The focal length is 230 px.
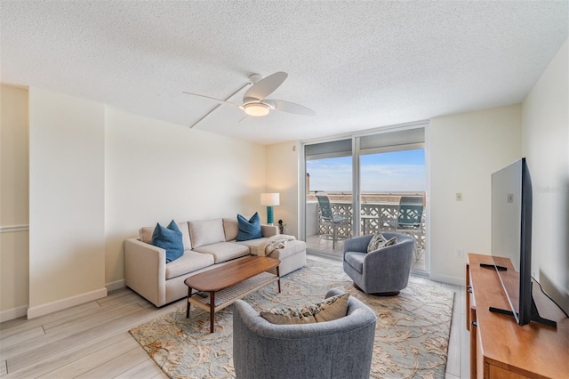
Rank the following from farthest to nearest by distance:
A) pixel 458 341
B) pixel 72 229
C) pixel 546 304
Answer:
pixel 72 229, pixel 458 341, pixel 546 304

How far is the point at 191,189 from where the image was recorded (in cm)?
402

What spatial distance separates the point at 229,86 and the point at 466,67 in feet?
7.26

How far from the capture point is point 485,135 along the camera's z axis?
3.06 metres

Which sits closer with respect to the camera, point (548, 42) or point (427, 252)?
point (548, 42)

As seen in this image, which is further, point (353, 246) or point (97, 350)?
point (353, 246)

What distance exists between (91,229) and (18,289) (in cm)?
84

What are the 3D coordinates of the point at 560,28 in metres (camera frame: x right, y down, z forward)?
(1.85, -1.08, 1.54)

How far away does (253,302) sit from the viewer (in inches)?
106

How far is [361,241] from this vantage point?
3.35 metres

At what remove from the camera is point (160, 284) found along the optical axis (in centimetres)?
252

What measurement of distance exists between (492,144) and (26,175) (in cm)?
562

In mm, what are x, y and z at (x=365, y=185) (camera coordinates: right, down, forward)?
(1511, -74, 4266)

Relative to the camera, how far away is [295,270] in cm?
376

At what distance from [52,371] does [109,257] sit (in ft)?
5.11

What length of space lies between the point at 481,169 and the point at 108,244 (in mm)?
5076

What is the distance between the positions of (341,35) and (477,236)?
3178 millimetres

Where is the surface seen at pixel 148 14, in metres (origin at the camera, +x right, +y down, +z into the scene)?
(-0.86, -1.10, 1.45)

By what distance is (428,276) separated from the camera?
349 cm

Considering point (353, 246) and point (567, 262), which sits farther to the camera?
point (353, 246)

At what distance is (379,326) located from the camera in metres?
2.21

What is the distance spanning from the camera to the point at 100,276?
2863mm

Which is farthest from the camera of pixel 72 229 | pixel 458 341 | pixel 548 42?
pixel 72 229
